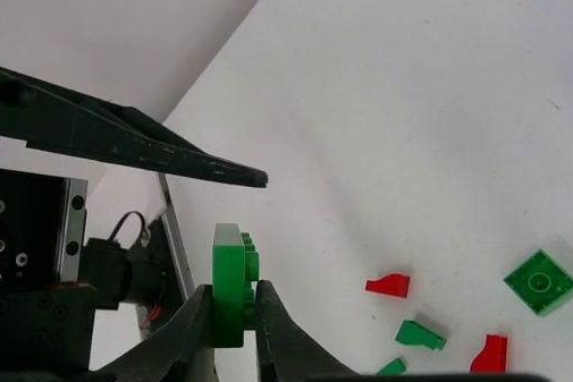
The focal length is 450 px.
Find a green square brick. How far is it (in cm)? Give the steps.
Position in the image: (539, 281)
Opposite edges: (524, 302), (560, 266)
Apparent size = sqrt((560 - 524)**2 + (302 - 266)**2) = 51 px
Actual size ~ 3.1 cm
Distance = focal length * actual size / apparent size = 450 * 3.1 / 51 = 27.4 cm
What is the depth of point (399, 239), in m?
0.394
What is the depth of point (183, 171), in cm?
14.8
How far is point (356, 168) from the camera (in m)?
0.442
